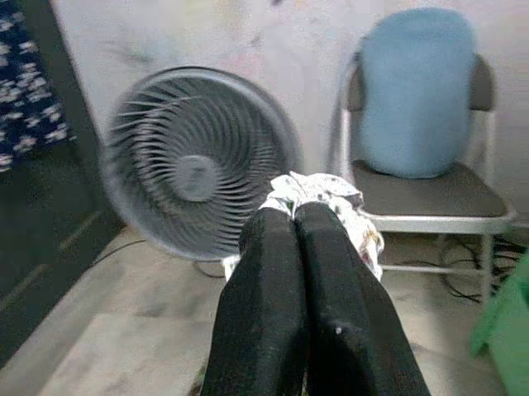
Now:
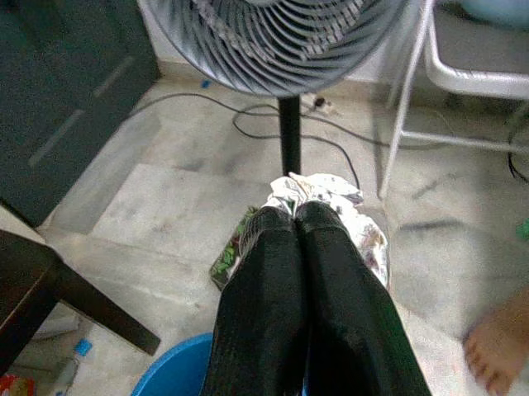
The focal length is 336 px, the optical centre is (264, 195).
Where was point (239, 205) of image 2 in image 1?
[200, 350]
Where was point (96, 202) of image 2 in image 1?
[46, 362]
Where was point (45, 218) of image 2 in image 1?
out of view
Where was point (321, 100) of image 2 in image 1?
hidden
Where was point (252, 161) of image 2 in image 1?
[213, 301]
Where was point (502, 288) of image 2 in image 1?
out of view
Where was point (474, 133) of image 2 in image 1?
[412, 257]
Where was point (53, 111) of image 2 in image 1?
[15, 269]
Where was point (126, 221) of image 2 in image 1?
[78, 382]
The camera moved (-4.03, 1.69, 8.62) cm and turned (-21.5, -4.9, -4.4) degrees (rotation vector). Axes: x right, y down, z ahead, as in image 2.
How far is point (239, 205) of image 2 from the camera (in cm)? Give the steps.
Same point in image 1: (200, 350)
Lens distortion: small
Without the rotation = (200, 350) rotated by (21.5, 4.9, 4.4) degrees = (228, 210)
Parallax in x = 228 - 239 = -11 px
Pixels from centre = 228 - 264 = -36 px
Depth = (focal length × move right - pixels from centre × move ahead) / parallax = (336 × (-4.03) - (-36) × 8.62) / (-11) = (-1354.08 - (-310.32)) / (-11) = -1043.76 / (-11) = 94.9 cm
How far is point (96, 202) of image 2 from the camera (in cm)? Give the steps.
Same point in image 1: (46, 362)
Lens distortion: small
Without the rotation = (46, 362) rotated by (21.5, 4.9, 4.4) degrees = (96, 207)
Parallax in y = 207 - 202 = 5 px, too small to triangulate
Depth by eye ≈ 98.4 cm
